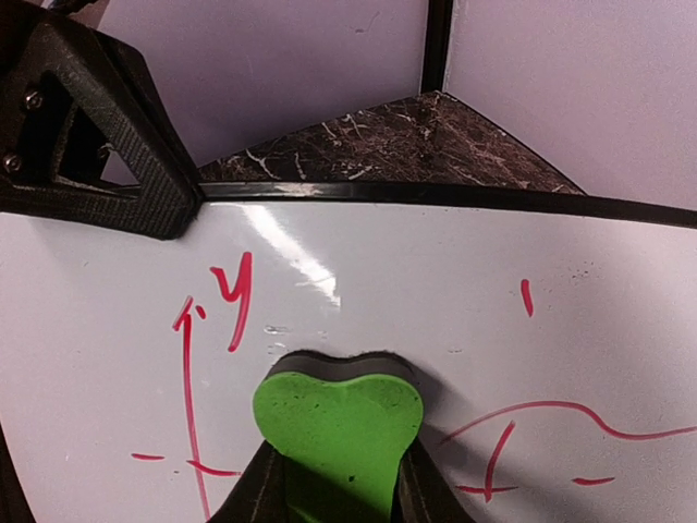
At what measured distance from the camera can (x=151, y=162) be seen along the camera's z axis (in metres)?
0.090

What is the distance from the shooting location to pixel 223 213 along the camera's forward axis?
3.88 inches

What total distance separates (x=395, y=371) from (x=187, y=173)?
0.077 metres

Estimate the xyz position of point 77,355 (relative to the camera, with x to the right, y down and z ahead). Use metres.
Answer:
(-0.091, 0.033, 0.105)

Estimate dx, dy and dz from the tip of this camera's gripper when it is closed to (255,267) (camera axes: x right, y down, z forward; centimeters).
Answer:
(-2.2, -5.1, 0.3)

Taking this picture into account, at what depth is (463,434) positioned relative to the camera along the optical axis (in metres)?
0.093

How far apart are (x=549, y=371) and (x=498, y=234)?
0.041 m

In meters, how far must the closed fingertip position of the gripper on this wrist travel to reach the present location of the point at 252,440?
0.026

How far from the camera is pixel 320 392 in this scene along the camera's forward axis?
0.255 feet

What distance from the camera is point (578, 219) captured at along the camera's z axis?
0.287 ft

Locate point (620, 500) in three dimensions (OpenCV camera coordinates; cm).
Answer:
(10.3, 8.7, 9.0)

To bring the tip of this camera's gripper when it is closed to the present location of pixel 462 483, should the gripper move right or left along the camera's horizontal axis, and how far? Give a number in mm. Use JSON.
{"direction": "right", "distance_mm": 37}

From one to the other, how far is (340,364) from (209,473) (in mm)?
59

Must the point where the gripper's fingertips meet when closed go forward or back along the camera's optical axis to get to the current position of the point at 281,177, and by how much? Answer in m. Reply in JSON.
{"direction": "forward", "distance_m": 0.349}

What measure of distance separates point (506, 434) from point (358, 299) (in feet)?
0.192

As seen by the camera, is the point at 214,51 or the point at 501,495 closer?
the point at 501,495

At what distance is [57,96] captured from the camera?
0.085 m

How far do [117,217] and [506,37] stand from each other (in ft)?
1.866

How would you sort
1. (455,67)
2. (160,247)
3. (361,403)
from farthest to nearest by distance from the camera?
(455,67), (160,247), (361,403)

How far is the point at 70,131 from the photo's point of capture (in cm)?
9.5

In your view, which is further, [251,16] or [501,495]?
[251,16]

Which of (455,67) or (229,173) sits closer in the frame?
(229,173)

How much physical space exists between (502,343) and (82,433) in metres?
0.147

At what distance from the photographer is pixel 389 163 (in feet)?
1.490

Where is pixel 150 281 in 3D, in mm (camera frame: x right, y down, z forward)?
(-56, 6, 101)

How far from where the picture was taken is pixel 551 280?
0.089 m

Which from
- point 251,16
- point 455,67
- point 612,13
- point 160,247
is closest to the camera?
point 160,247
